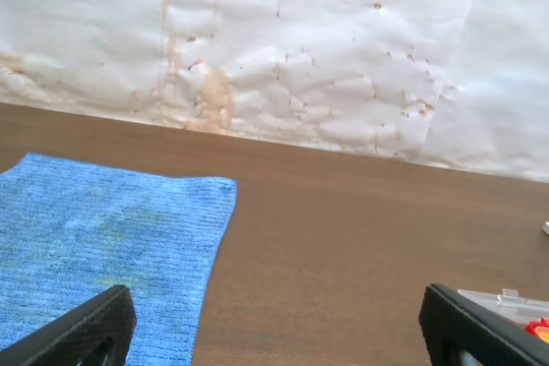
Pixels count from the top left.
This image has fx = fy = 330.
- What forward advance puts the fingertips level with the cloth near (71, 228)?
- About 7.8 inches.
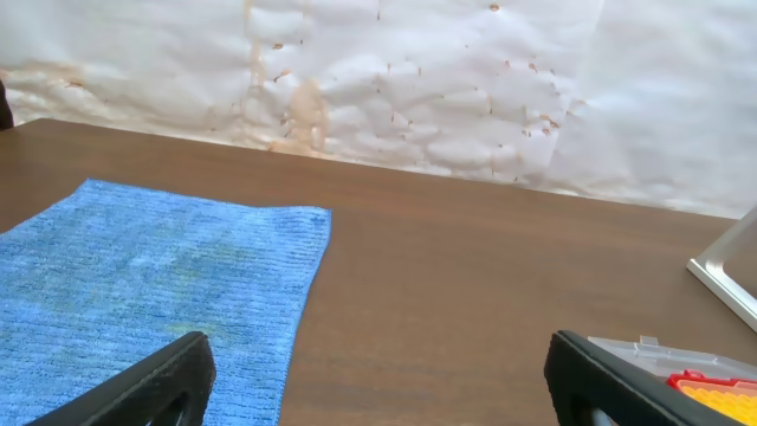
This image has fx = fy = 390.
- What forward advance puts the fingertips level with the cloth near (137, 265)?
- About 7.8 inches.
